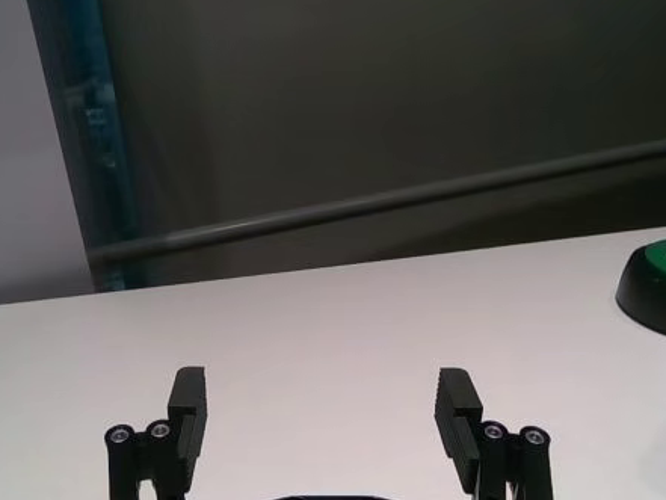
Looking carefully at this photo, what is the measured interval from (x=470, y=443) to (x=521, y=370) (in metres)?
0.199

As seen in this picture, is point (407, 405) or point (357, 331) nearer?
point (407, 405)

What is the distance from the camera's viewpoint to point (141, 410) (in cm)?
31.9

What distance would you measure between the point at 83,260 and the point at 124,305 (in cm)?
6.2

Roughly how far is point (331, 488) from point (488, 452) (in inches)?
5.38

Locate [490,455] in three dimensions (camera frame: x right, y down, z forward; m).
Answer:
(0.037, 0.048, 0.144)

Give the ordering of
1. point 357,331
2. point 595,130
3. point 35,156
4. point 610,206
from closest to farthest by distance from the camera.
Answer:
point 357,331
point 35,156
point 595,130
point 610,206

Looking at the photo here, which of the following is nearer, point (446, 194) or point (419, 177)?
point (446, 194)

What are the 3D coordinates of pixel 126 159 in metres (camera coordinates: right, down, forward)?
(-0.294, -0.129, 0.818)

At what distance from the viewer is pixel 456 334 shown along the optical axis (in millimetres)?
373

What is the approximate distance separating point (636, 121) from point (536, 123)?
7.72 inches

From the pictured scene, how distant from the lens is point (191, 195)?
2.818 ft

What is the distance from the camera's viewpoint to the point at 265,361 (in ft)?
1.169

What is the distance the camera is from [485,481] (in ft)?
0.454

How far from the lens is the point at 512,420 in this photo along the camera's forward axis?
0.981ft

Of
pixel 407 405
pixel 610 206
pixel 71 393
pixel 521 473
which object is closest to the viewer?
pixel 521 473

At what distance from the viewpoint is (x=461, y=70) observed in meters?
0.910

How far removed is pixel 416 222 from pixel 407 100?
0.680 feet

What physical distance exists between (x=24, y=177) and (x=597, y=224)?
0.985m

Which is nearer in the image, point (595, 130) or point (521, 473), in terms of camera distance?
point (521, 473)

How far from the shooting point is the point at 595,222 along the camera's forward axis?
43.52 inches

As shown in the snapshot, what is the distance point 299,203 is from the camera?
0.914m

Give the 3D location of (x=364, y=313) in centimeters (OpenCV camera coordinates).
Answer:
(2.1, 4.2, 40.3)
